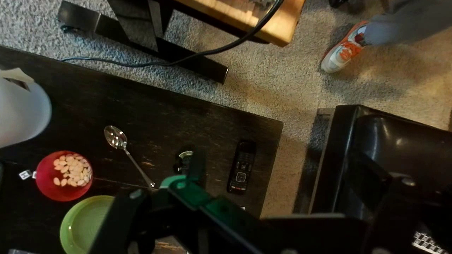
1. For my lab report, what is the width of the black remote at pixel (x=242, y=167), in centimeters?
Looks like 5.2 centimeters.
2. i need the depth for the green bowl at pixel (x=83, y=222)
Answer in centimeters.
Depth: 66.0 centimeters.
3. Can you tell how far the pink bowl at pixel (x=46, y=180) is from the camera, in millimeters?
Roughly 626 millimeters.
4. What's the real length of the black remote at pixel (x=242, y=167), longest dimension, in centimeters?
Roughly 15.4 centimeters at its longest.
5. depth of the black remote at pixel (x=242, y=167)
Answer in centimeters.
Its depth is about 71.5 centimeters.
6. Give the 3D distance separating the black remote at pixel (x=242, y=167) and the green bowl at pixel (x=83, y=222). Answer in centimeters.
About 43.2 centimeters apart.
